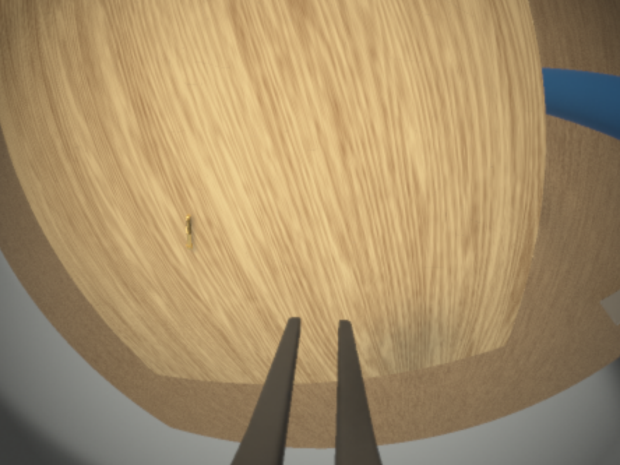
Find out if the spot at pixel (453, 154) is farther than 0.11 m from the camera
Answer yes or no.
yes
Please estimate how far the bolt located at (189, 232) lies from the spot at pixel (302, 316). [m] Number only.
0.130
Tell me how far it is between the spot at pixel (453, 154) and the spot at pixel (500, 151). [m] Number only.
0.040
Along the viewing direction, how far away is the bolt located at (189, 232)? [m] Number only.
0.207
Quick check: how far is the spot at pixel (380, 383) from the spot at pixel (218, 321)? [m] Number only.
2.154
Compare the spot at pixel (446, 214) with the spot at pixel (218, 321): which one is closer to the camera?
spot at pixel (446, 214)
